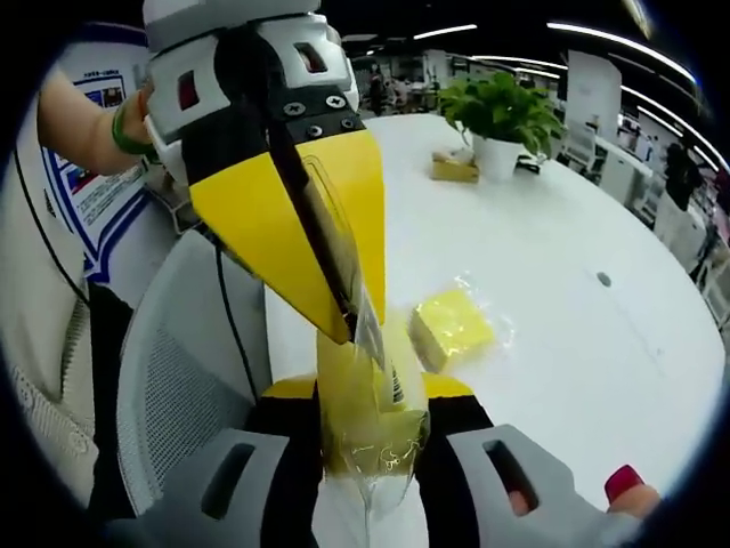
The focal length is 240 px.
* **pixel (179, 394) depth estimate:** 16.5 centimetres
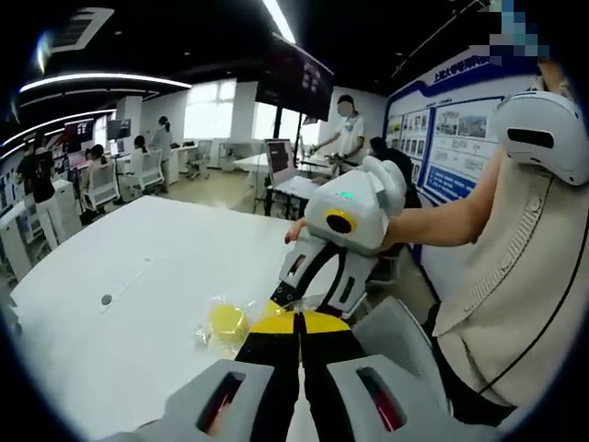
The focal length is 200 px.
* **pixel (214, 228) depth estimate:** 73.8 centimetres
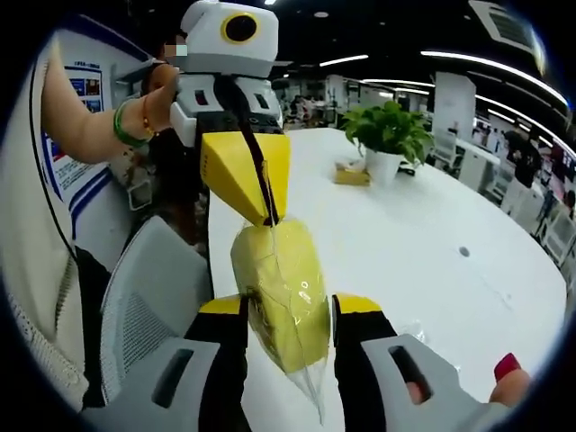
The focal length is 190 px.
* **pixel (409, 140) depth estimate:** 54.6 centimetres
